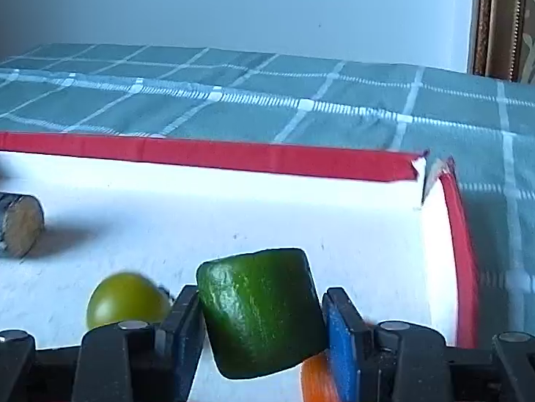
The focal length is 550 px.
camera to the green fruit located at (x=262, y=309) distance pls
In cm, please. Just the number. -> 11.9
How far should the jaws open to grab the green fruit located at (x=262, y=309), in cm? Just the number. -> 2.6
